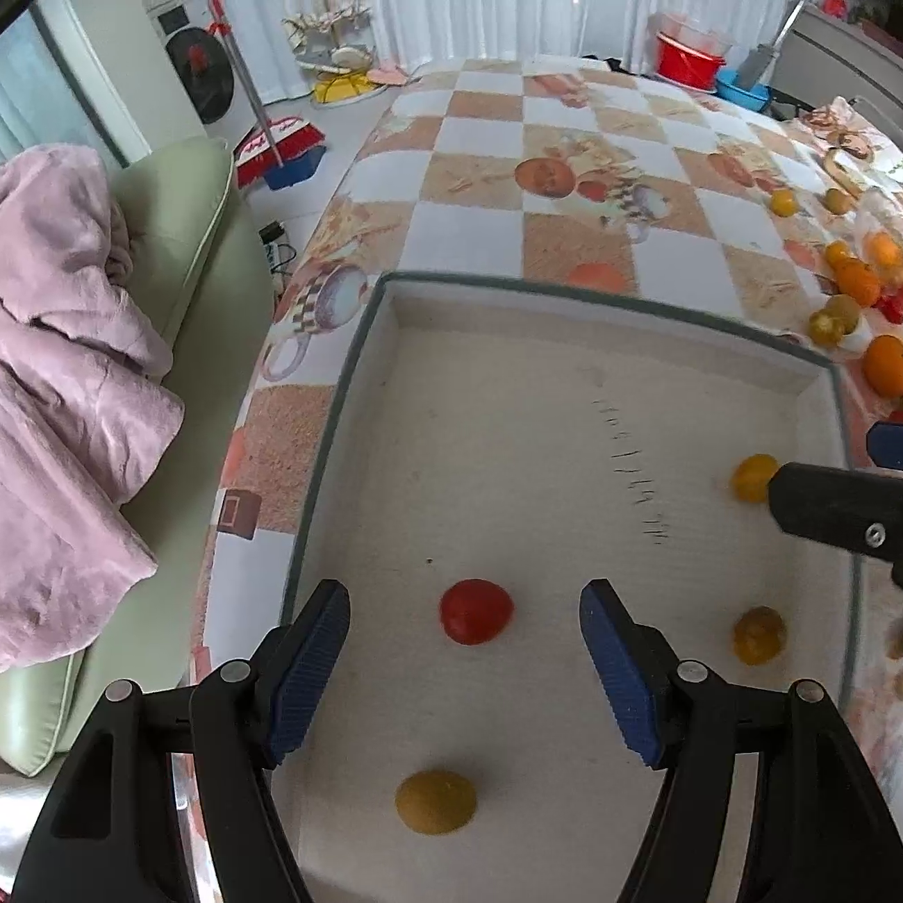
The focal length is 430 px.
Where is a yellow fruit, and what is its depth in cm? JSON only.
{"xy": [751, 478], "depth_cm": 14.1}
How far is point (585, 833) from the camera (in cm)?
11.8
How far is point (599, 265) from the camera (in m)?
0.20
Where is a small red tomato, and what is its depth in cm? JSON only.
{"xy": [477, 609], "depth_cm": 13.1}
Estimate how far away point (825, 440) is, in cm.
14.2
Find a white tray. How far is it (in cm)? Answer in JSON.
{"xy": [492, 415], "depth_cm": 17.2}
